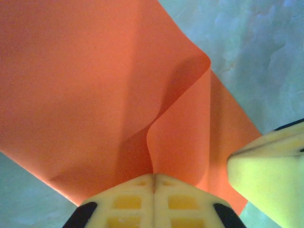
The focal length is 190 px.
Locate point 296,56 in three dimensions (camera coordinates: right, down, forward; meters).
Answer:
(0.110, -0.043, 0.140)

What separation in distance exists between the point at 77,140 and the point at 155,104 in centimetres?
4.1

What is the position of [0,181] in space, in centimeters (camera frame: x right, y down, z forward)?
(-5.9, 2.6, 7.2)

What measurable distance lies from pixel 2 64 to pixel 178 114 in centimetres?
8.0

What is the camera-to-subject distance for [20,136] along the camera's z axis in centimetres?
7.3

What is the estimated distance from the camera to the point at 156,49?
3.80 inches

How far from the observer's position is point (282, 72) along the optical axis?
0.134m

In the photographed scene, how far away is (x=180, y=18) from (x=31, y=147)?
9.7cm

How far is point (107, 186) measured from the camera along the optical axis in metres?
0.087

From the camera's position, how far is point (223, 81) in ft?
0.371

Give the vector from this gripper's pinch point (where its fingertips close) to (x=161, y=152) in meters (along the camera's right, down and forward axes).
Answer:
(0.004, -0.010, 0.002)

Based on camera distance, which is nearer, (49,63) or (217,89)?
(49,63)

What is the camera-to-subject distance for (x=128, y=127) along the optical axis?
0.091 metres

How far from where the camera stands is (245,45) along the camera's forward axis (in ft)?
0.394

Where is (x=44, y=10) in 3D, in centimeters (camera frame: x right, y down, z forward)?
(-4.5, -4.3, 7.7)

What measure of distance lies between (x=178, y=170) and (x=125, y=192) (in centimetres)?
3.7

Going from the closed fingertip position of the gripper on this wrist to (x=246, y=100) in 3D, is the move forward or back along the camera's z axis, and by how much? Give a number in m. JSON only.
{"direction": "forward", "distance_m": 0.025}

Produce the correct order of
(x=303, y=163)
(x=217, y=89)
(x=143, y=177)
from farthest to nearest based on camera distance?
(x=217, y=89) > (x=143, y=177) > (x=303, y=163)

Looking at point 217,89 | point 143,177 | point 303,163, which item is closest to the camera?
point 303,163

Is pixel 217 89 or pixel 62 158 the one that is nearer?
pixel 62 158

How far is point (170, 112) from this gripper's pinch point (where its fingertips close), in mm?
32

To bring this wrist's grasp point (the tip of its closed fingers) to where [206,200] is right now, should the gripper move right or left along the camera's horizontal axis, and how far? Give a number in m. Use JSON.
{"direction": "right", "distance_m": 0.018}

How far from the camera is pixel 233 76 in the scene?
116 mm

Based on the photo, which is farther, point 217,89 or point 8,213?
point 217,89

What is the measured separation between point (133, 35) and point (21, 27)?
0.047 m

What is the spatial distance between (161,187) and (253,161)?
42mm

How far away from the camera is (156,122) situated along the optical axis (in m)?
0.097
